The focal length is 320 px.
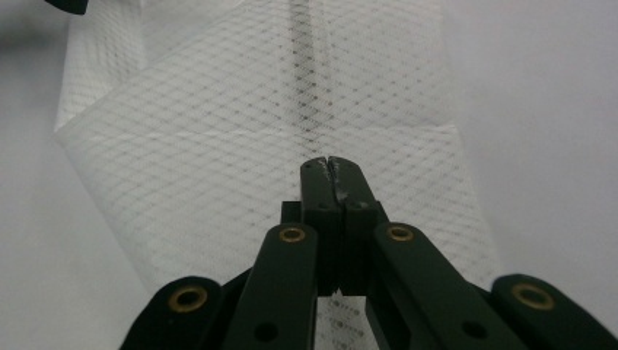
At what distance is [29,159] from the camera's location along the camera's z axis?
0.205m

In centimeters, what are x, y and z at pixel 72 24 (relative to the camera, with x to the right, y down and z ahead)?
(-15.3, -9.8, 20.4)

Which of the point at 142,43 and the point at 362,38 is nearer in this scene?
the point at 362,38

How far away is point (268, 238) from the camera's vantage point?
0.071 metres

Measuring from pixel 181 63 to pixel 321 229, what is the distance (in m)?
0.119

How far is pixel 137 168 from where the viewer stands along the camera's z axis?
0.470ft

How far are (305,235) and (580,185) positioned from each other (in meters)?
0.142

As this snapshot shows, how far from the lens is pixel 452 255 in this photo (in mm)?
137

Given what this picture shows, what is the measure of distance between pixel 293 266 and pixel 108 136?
0.128 meters

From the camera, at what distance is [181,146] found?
0.497ft

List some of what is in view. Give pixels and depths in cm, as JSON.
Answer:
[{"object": "cloth", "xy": [255, 139], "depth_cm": 15.6}]

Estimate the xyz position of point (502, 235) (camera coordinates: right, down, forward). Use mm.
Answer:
(86, 27, 139)

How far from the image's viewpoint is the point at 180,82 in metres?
0.153

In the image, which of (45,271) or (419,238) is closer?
(419,238)

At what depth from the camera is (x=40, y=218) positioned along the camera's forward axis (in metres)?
0.186

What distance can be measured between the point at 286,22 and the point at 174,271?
0.128 metres

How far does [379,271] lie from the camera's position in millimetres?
71

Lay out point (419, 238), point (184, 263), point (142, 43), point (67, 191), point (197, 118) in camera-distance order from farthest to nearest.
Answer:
point (142, 43)
point (67, 191)
point (197, 118)
point (184, 263)
point (419, 238)
